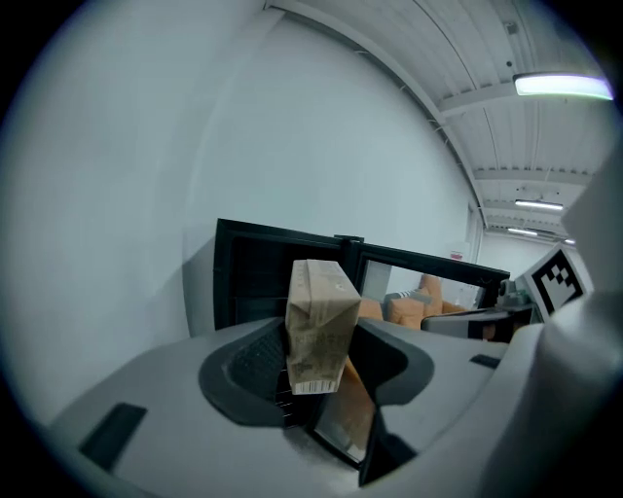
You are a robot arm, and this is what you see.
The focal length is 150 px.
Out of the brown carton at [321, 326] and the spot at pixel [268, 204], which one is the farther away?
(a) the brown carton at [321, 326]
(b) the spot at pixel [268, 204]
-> b
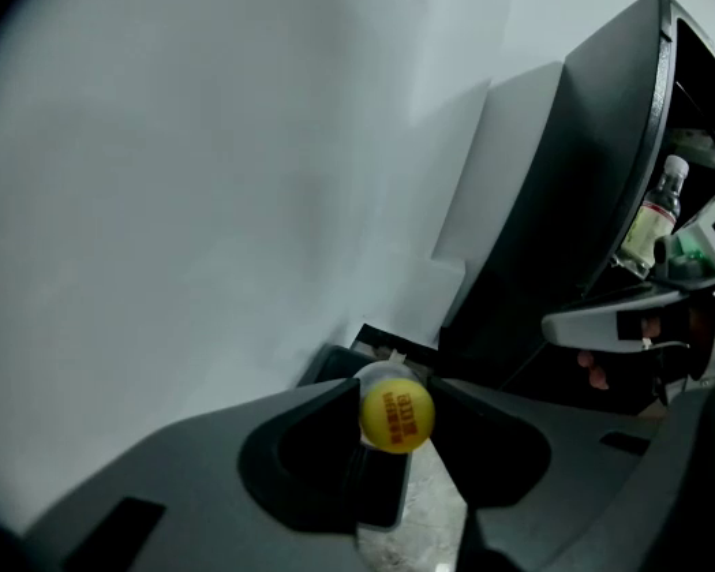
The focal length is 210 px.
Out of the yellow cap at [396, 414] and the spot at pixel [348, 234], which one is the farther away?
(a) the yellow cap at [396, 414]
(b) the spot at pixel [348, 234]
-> b
